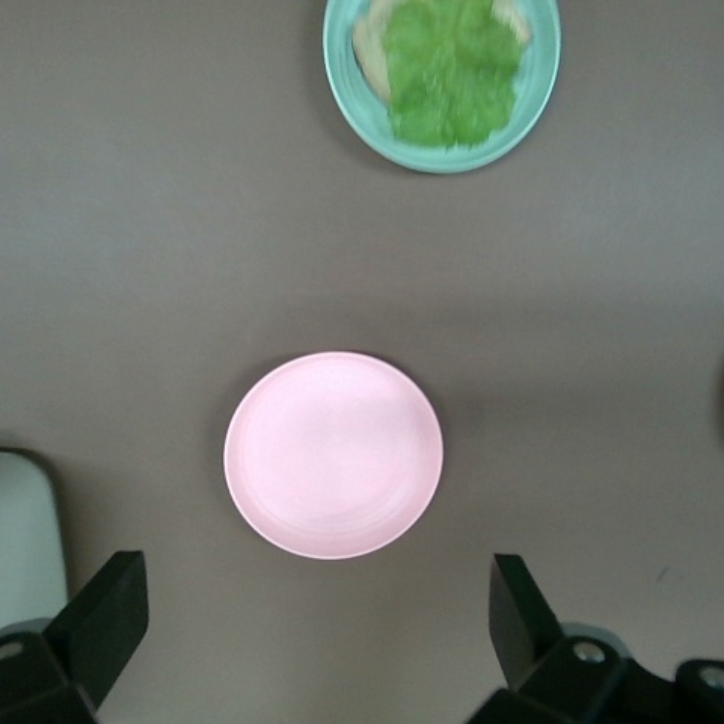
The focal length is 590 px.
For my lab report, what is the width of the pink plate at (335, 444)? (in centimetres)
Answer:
20.2 centimetres.
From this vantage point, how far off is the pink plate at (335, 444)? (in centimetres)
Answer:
55.2 centimetres.
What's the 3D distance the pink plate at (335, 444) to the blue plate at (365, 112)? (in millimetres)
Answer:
295 millimetres.
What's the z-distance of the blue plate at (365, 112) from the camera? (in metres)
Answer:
0.492 metres.
